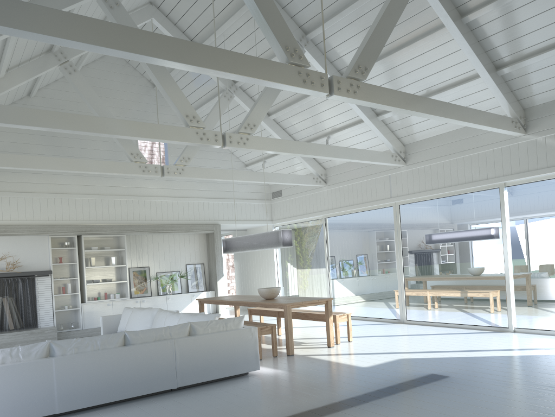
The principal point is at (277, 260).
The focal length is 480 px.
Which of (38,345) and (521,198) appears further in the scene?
(521,198)

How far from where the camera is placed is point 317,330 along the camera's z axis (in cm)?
931

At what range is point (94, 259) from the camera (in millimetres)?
10407

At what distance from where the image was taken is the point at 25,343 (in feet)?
30.0

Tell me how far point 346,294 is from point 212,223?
377 centimetres

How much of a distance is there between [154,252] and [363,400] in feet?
26.2

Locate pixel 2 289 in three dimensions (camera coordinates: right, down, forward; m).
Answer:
(-5.31, 0.54, 9.22)

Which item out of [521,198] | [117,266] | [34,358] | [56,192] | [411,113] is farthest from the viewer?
[117,266]

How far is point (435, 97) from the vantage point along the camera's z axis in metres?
7.82

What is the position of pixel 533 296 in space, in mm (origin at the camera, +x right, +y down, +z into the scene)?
(3993, 557, 7465)

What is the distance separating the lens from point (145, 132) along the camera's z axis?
6.24m

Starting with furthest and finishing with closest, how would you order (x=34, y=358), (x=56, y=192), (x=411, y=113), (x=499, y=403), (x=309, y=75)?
(x=56, y=192) > (x=411, y=113) > (x=309, y=75) > (x=34, y=358) > (x=499, y=403)

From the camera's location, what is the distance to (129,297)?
10708 mm

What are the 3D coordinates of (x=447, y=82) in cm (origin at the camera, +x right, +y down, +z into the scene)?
(269, -282, 754)

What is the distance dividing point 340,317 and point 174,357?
323cm

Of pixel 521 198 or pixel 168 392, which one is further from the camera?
pixel 521 198

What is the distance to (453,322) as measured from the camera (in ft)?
28.2

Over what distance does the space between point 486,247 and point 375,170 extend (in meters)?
2.89

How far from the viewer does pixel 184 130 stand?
258 inches

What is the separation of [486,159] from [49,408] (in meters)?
7.24

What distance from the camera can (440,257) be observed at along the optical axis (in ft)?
28.7

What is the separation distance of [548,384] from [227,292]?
1178cm

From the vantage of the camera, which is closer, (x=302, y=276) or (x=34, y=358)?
(x=34, y=358)
